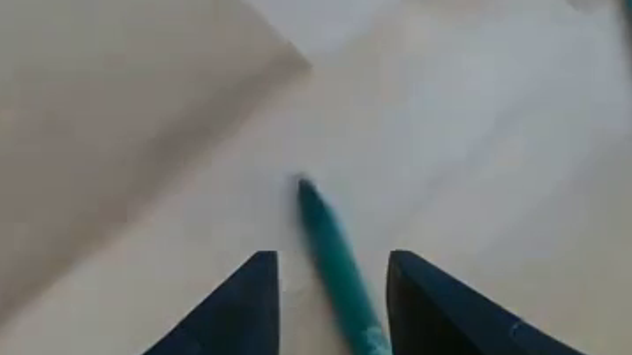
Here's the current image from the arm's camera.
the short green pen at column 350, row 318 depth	5.0in
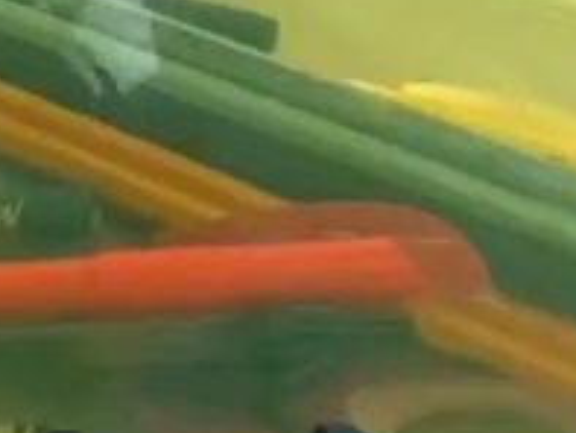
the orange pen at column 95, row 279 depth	6.7in
